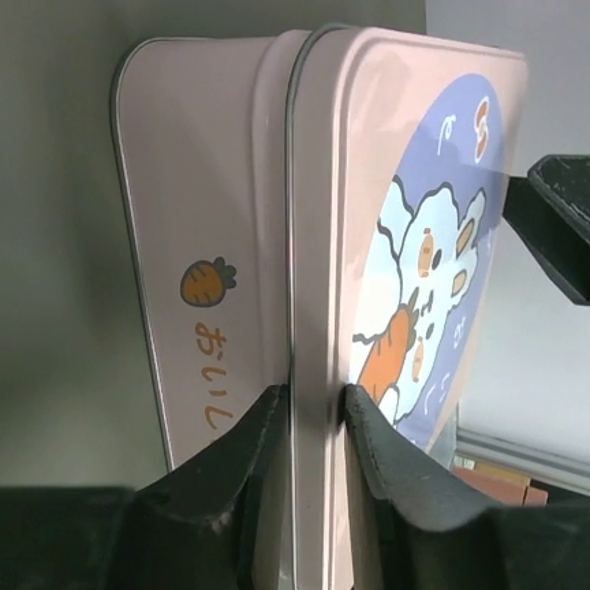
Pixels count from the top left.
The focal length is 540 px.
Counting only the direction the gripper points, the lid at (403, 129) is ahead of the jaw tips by 3.8 cm.
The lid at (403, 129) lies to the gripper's right.
